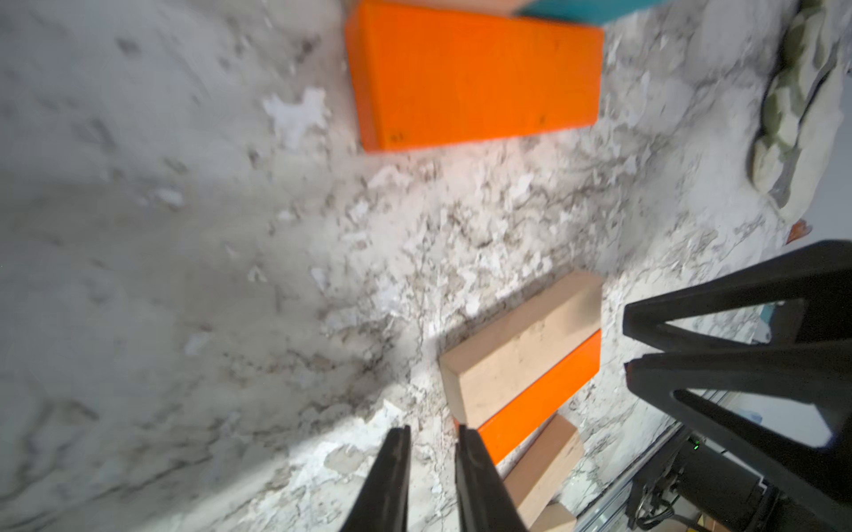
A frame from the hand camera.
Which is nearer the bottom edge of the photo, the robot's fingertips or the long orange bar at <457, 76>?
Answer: the robot's fingertips
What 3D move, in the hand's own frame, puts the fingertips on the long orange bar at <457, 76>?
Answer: right 0.7 centimetres; up 9.5 centimetres; forward 2.9 centimetres
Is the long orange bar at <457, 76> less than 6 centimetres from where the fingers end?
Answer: nope
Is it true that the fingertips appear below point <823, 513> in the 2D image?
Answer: nope
